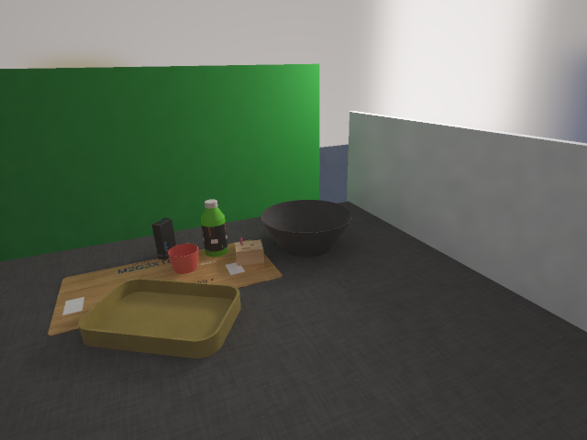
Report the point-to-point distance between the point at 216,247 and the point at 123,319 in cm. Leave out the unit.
28.3
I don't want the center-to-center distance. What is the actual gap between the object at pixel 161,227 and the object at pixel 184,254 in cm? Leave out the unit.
4.0
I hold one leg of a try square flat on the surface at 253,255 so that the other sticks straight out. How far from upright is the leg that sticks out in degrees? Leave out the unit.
89
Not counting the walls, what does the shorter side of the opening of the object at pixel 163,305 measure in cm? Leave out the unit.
15.7
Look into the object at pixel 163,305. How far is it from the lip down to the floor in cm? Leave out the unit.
3.0
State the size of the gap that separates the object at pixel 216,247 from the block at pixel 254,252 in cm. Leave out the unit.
3.0
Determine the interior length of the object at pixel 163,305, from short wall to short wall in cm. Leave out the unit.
24.4
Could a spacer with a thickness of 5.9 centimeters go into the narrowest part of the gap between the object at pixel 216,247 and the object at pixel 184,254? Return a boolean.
false
